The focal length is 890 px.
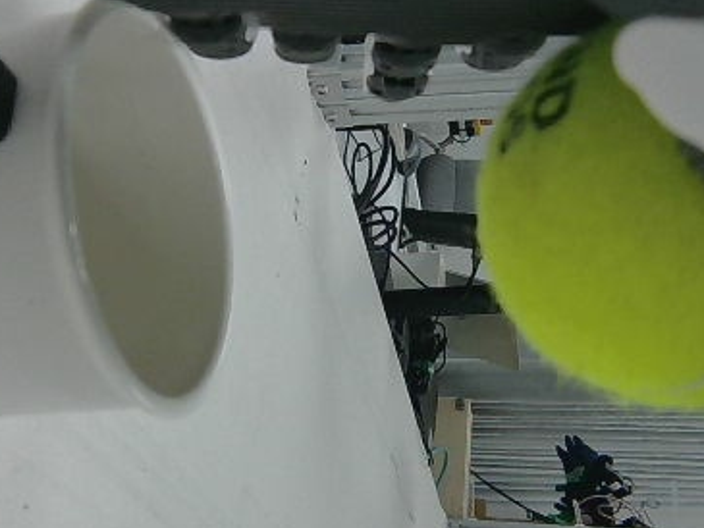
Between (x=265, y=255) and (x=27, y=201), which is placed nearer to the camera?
(x=27, y=201)

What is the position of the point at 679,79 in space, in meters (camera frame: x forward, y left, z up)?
(0.097, -0.035, 0.020)

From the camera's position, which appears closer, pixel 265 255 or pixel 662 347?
pixel 662 347

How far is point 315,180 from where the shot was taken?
696 mm

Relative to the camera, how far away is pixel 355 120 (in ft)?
2.534

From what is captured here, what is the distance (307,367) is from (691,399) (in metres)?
0.546

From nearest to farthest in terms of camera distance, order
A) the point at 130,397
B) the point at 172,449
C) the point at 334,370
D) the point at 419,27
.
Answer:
the point at 419,27 < the point at 130,397 < the point at 172,449 < the point at 334,370

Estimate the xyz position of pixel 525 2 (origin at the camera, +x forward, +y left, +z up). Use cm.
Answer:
(9.6, -1.8, 2.8)

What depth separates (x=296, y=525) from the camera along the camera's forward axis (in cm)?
65.4

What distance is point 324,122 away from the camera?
739mm

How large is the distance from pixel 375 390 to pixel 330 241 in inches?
8.06

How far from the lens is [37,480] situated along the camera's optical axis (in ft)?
1.037

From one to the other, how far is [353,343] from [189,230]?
56.9cm

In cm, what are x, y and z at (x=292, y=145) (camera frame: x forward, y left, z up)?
(63.7, 4.3, 8.5)

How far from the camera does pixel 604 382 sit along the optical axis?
135 millimetres

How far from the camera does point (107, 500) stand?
1.217ft

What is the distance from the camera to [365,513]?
2.795ft

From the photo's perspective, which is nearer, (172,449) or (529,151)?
(529,151)

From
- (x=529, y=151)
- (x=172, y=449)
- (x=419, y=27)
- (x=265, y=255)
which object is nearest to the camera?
(x=419, y=27)

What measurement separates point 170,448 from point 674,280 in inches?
13.85

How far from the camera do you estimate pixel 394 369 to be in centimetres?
96.2

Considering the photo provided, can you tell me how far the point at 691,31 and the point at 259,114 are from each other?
0.484m

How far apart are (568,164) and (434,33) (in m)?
0.033
